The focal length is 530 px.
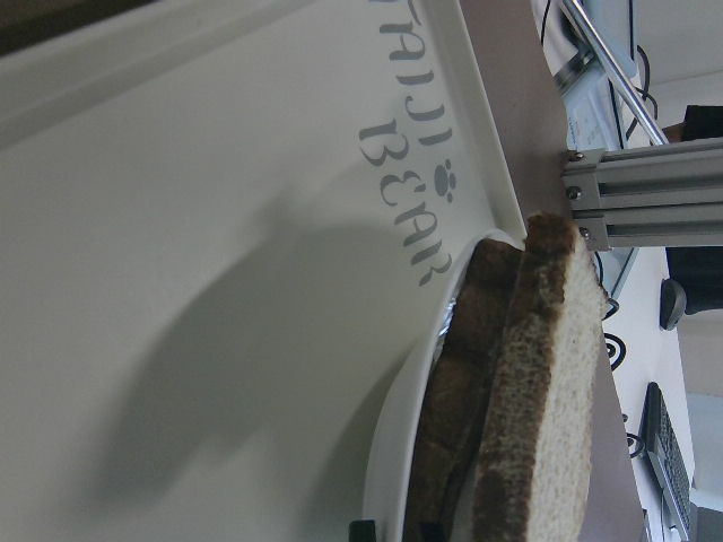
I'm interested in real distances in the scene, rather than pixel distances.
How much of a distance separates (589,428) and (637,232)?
21.7cm

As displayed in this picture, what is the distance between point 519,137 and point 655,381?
915 millimetres

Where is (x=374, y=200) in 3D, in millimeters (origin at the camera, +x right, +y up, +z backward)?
(5, 29, -209)

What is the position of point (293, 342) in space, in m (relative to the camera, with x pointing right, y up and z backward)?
(-0.023, -0.023, -0.177)

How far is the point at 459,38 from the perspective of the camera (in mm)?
242

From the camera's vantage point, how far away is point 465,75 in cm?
24.9

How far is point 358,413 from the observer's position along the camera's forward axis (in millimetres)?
203

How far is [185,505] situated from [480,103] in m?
0.213

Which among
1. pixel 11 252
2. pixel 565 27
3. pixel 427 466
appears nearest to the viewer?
pixel 11 252

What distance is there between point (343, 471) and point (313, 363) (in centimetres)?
4.6

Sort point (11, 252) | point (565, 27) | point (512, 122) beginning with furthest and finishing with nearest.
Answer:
point (565, 27), point (512, 122), point (11, 252)

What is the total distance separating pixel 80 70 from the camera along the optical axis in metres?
0.122

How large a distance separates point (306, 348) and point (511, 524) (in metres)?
0.088

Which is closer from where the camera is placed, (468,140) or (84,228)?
(84,228)

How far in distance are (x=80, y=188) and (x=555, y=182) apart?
11.81 inches

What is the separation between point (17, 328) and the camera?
0.379ft

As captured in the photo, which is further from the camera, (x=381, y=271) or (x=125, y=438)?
(x=381, y=271)

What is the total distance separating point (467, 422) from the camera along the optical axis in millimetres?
151

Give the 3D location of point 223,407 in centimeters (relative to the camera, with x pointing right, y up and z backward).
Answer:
(-4.1, -4.0, -15.6)

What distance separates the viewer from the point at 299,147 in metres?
0.179

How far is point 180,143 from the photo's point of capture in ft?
0.477

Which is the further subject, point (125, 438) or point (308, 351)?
point (308, 351)

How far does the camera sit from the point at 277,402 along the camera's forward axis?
0.564 ft
